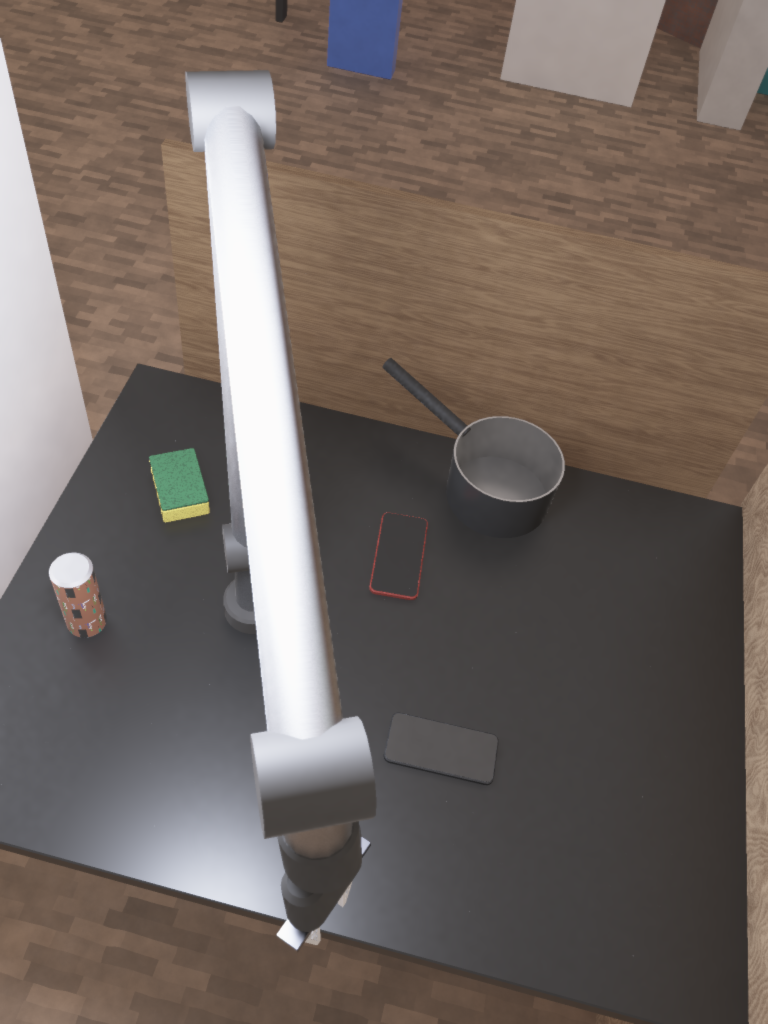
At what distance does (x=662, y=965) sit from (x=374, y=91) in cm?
318.9

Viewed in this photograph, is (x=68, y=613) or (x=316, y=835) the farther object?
(x=68, y=613)

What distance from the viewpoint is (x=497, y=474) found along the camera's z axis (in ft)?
4.93

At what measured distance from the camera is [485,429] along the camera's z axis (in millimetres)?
1468

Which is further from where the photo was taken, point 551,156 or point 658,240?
point 551,156

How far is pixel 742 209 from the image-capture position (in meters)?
3.22

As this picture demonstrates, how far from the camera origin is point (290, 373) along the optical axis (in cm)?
67.6

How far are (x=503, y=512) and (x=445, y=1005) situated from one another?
90.1 cm

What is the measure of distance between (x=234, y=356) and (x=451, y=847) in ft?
2.37

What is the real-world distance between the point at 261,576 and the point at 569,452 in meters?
1.28

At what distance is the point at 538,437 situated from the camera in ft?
4.79

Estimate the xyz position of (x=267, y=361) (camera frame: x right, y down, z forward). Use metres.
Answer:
(-0.084, -0.108, 0.666)

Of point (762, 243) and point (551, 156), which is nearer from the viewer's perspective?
point (762, 243)

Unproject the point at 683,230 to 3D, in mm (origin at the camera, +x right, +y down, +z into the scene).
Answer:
(1003, -943, 3107)

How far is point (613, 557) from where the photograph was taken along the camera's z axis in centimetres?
142.8

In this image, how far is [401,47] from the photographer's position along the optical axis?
367.8 cm

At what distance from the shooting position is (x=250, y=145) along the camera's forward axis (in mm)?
748
